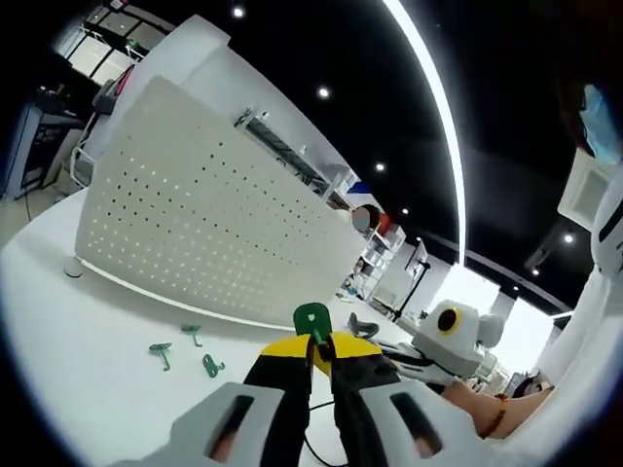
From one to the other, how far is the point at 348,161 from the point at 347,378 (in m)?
4.109

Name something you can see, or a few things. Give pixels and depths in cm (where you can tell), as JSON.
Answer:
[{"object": "green hook", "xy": [313, 319], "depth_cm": 12.4}, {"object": "white table", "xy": [88, 389]}]

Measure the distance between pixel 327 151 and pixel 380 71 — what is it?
182.3 cm

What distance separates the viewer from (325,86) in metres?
2.327

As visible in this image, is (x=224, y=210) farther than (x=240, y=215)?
No

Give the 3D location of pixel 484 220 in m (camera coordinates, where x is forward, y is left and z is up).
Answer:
(2.949, -3.193, 0.342)

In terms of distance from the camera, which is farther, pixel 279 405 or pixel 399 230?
pixel 399 230

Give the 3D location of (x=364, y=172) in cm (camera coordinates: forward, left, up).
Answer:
(405.3, -99.6, 136.4)

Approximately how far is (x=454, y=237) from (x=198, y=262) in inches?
214.15

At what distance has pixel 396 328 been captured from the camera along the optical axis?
5.324ft

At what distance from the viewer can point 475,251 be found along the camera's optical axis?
161.38 inches

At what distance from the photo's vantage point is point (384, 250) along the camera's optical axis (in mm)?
5043

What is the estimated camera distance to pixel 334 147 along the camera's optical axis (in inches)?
136.78

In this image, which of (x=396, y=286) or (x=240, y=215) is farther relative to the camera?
(x=396, y=286)

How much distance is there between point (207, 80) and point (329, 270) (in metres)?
2.799

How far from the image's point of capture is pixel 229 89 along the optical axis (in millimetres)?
1996

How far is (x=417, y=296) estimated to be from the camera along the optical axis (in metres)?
5.095

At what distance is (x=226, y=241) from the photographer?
38.3 cm
